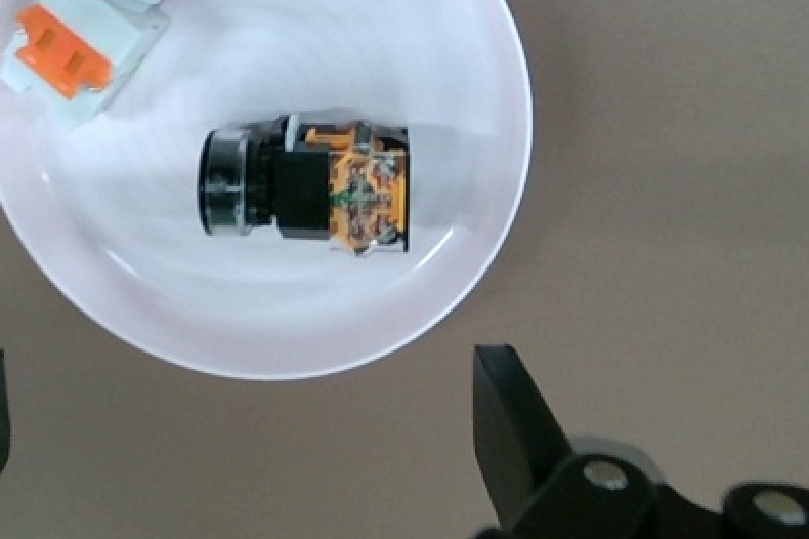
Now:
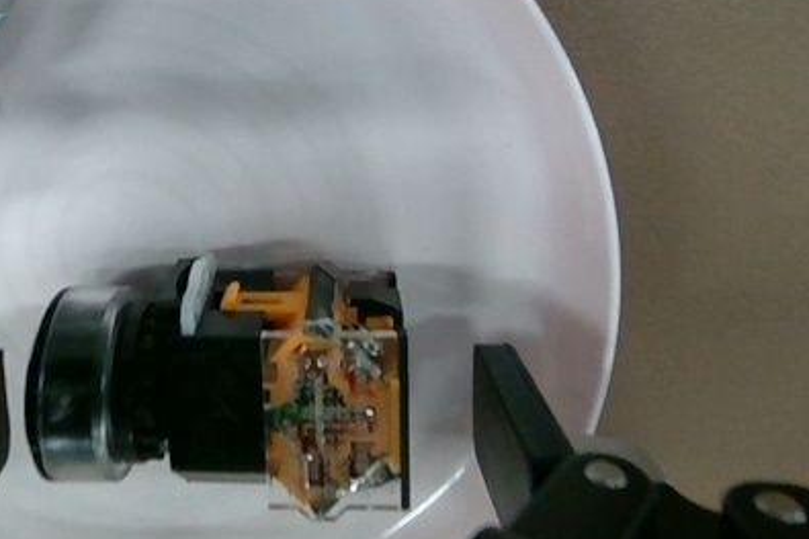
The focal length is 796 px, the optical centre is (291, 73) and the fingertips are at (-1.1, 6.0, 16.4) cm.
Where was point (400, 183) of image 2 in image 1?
[411, 76]
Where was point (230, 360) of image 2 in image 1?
[311, 164]
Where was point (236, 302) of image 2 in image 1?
[314, 138]
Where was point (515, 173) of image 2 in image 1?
[478, 72]
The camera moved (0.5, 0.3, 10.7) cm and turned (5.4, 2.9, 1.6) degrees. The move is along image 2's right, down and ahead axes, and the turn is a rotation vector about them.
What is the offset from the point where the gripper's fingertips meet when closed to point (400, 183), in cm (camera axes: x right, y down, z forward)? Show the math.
In image 1: (411, 76)
Lens distortion: small
Without the rotation = (411, 76) rotated by (-5.4, -2.9, -1.6) degrees = (372, 148)
Disparity in y = 148 − 183 = -35 px
Pixels from centre = 148 − 73 = 75 px
Depth = (focal length × move down − pixels from centre × move ahead) / disparity = (796 × 0.3 − 75 × 10.7) / (-35) = (238.8 − 802.5) / (-35) = -563.7 / (-35) = 16.1 cm
Right of the camera = (x − centre x) × depth / focal length = (400 − 291) × 16.1 / 796 = 2.2 cm
Down from the camera = (y − centre y) × depth / focal length = (183 − 73) × 16.1 / 796 = 2.2 cm
Offset = (right, down, depth) − fingertips = (2.2, 2.2, 16.1) − (-1.1, 6.0, 16.4) = (3.3, -3.8, -0.3) cm
Between the fingers? no
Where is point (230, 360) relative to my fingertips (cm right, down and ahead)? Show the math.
In image 1: (311, 164)
Lens distortion: small
Without the rotation = (311, 164) rotated by (-5.4, -2.9, -1.6) degrees = (274, 241)
Disparity in y = 241 − 360 = -119 px
Pixels from centre = 241 − 73 = 168 px
Depth = (focal length × move down − pixels from centre × move ahead) / disparity = (796 × 0.3 − 168 × 10.7) / (-119) = (238.8 − 1797.6) / (-119) = -1558.8 / (-119) = 13.1 cm
Right of the camera = (x − centre x) × depth / focal length = (230 − 291) × 13.1 / 796 = -1.0 cm
Down from the camera = (y − centre y) × depth / focal length = (360 − 73) × 13.1 / 796 = 4.7 cm
Offset = (right, down, depth) − fingertips = (-1.0, 4.7, 13.1) − (-1.1, 6.0, 16.4) = (0.1, -1.3, -3.3) cm
Between the fingers? maybe
